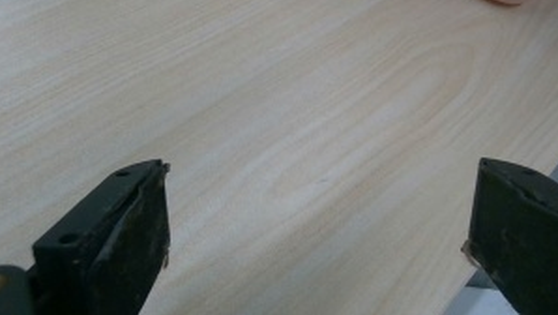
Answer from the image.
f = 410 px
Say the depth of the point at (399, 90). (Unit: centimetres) That's 17.7 cm.
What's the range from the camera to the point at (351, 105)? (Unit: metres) The depth is 0.169 m.
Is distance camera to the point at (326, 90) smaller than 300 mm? Yes
